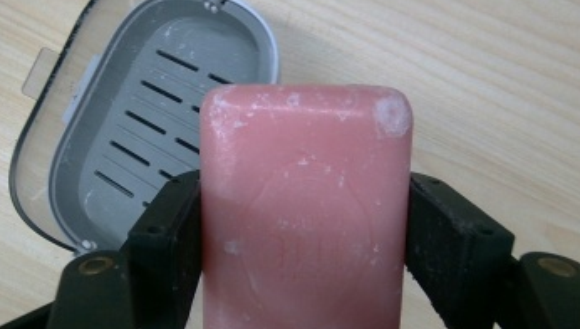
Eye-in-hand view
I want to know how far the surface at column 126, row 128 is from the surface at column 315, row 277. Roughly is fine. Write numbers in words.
five inches
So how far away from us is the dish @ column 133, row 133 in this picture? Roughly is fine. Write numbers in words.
seven inches
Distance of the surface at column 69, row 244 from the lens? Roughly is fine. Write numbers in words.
six inches
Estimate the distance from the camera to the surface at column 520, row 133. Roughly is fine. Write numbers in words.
eight inches
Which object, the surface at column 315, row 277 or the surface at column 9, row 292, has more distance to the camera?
the surface at column 9, row 292
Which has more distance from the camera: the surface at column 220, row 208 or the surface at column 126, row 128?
the surface at column 126, row 128
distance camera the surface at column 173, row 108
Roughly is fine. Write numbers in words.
seven inches
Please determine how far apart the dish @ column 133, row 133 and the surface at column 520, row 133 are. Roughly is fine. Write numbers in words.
eight inches
